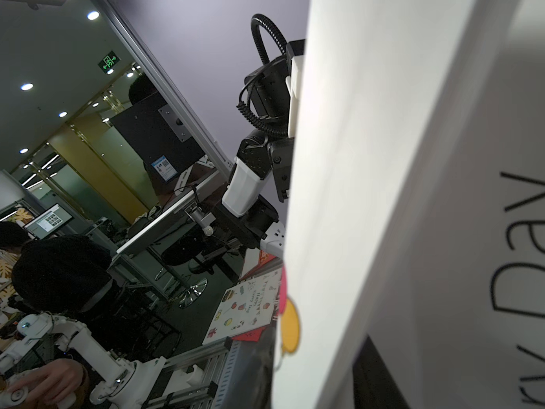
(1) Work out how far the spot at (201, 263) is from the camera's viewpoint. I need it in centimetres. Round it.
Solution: 167
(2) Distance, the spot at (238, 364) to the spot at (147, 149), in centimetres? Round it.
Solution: 65
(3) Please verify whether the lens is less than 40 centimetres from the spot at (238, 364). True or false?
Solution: False
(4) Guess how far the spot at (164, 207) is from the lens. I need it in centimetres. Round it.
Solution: 89
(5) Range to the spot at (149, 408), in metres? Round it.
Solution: 0.85
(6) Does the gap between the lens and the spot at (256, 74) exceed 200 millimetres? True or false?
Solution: True
